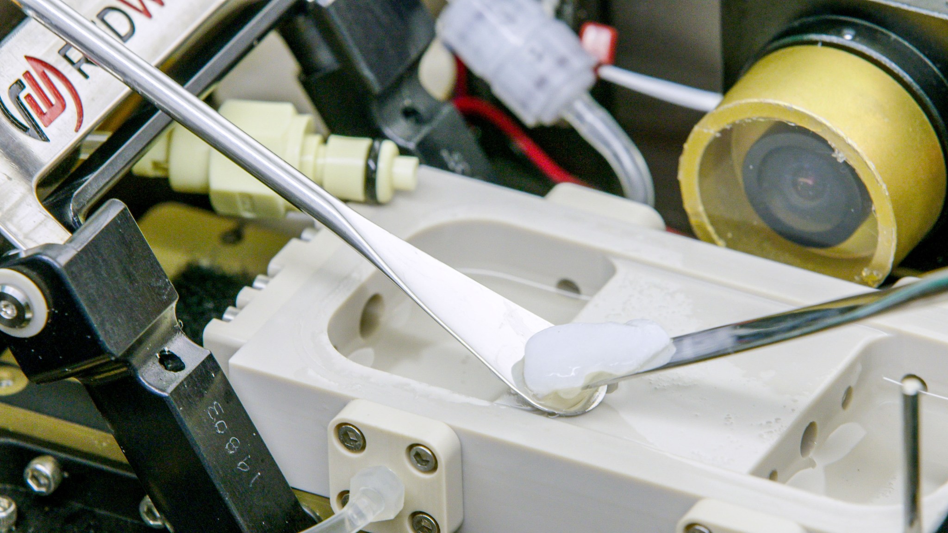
the cream colored plastic fitting at <286, 142> major axis length: 1.7 inches
the cream colored plastic fitting at <286, 142> distance to camera: 8.7 inches
the engraved serial number len: 0.5 inches
the white paste sample actual length: 0.7 inches
the white paste sample width across: 0.3 inches
